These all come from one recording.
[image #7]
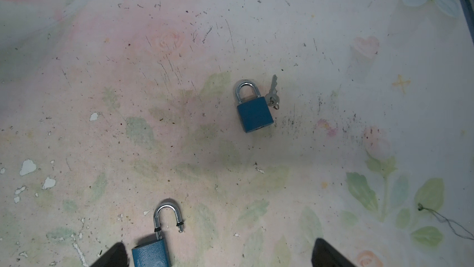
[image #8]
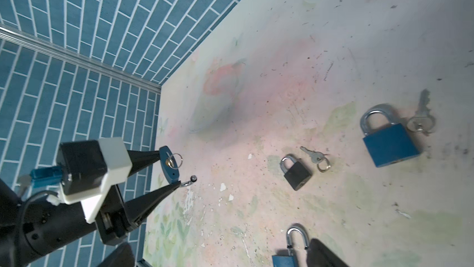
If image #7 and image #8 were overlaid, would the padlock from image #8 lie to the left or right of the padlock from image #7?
right
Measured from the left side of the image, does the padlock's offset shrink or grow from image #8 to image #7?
shrink
